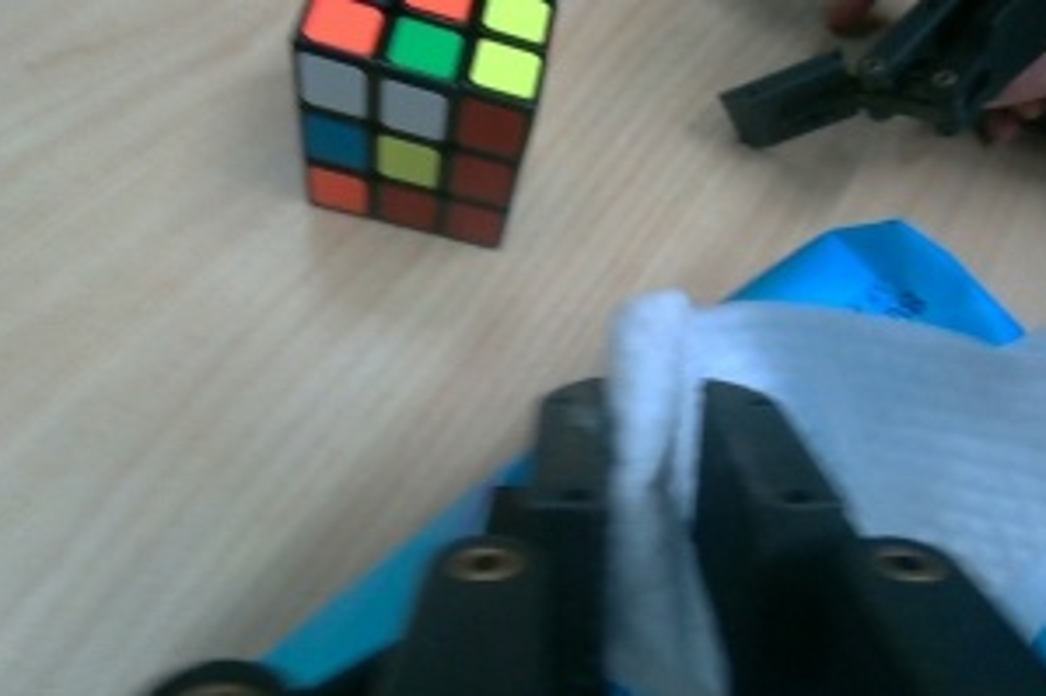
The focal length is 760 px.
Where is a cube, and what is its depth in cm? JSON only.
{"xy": [418, 71], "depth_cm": 16.9}
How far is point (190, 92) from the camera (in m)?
0.22
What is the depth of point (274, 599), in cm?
17.4
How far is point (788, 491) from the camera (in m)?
0.08
